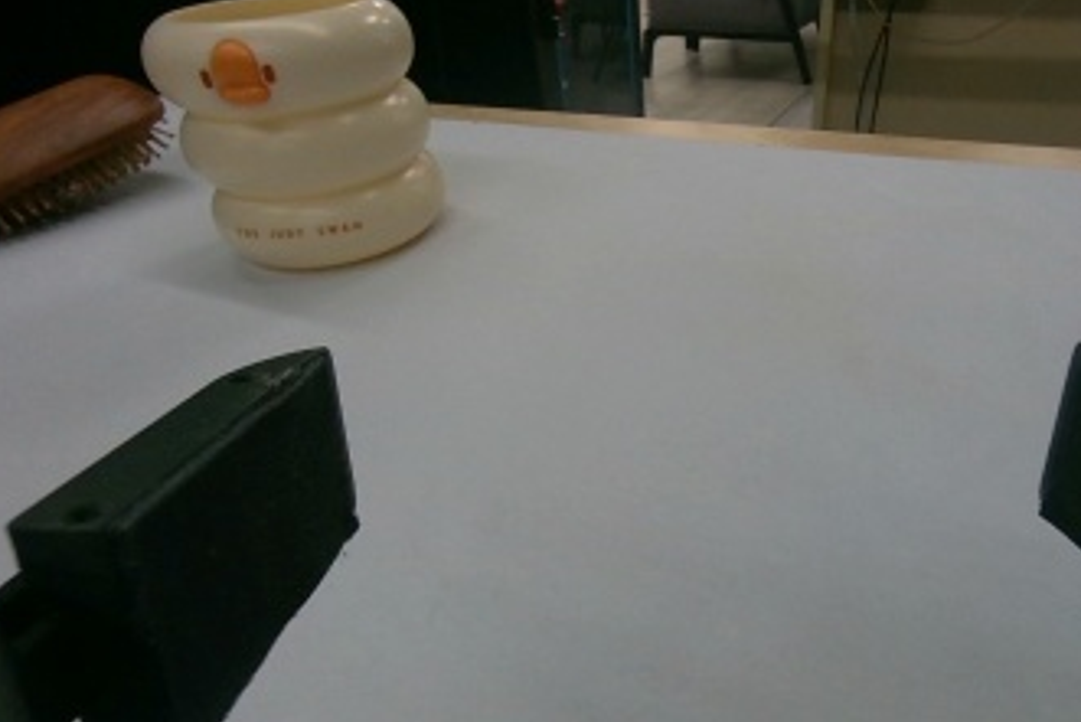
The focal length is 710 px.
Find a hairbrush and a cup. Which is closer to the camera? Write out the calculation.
Hairbrush: pixel (44, 142), depth: about 36.7 cm
Cup: pixel (298, 132), depth: about 27.6 cm
Comparison: 27.6 < 36.7
Closer to the camera: cup
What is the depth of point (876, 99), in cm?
143.0
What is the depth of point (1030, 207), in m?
0.321
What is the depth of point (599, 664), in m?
0.151
